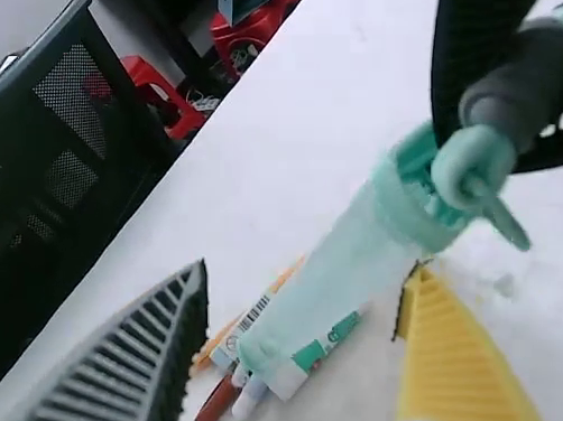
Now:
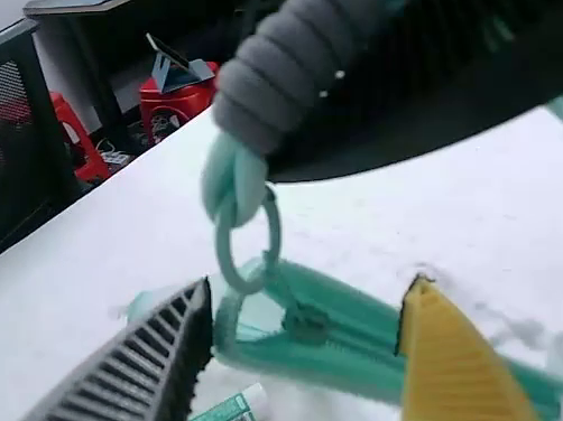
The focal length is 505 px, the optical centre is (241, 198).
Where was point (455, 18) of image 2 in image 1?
moved
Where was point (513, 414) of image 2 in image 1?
on the gripper
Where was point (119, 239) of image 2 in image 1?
[222, 188]
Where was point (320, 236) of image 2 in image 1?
hidden
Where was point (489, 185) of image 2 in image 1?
out of view
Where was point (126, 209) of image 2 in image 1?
[222, 157]
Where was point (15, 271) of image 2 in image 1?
[138, 239]
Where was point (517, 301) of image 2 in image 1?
out of view
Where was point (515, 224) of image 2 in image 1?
out of view
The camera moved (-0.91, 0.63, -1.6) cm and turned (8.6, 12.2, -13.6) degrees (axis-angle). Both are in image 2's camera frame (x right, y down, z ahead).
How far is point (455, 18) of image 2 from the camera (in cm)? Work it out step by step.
Match in image 1: it moved, so can't triangulate
Estimated depth ≈ 8.3 cm
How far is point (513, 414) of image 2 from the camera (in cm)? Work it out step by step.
Match in image 1: it moves with the camera, so can't triangulate
Estimated depth ≈ 8.2 cm
